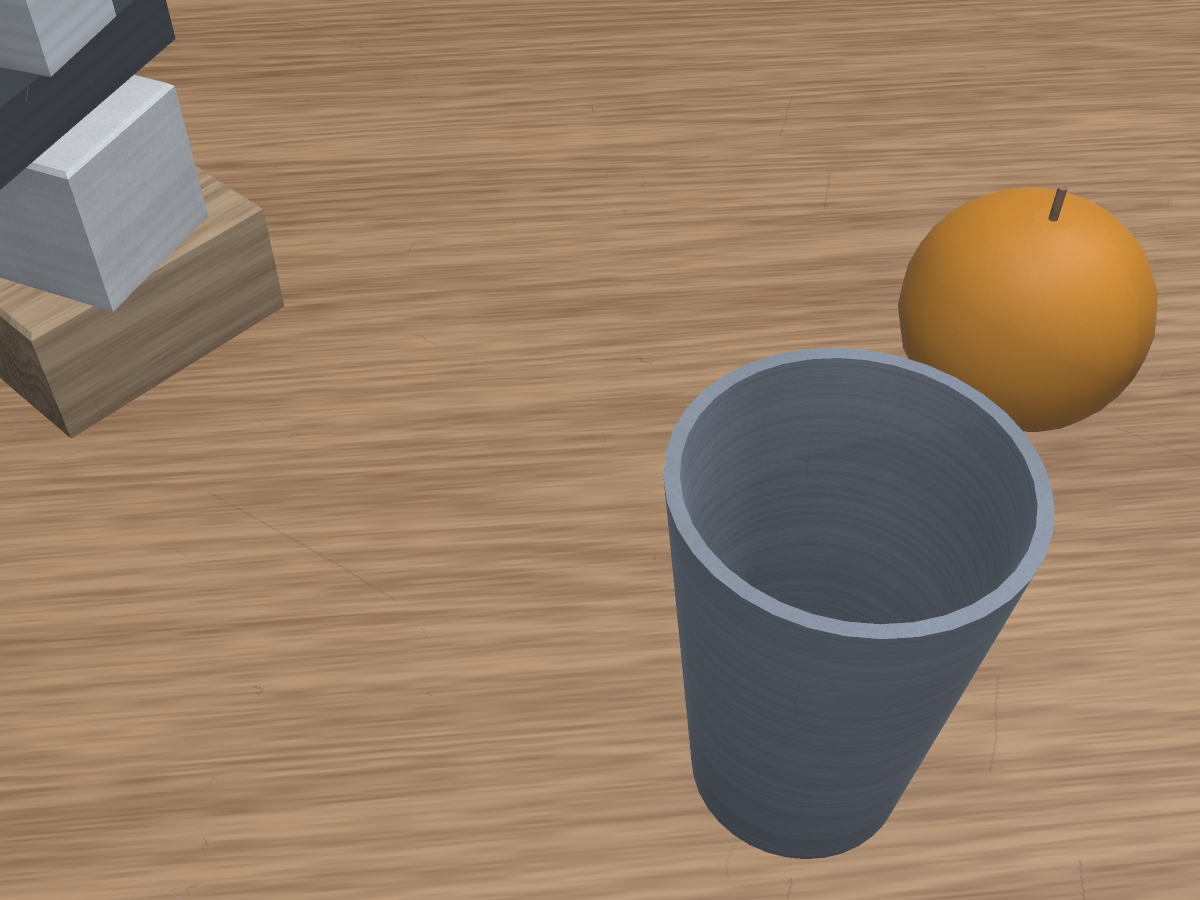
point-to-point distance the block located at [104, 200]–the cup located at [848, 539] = 8.2 inches
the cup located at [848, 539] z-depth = 11.9 inches
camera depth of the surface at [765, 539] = 11.8 inches
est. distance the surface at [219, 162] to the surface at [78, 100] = 5.5 inches
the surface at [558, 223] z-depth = 18.2 inches
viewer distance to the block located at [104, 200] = 13.8 inches
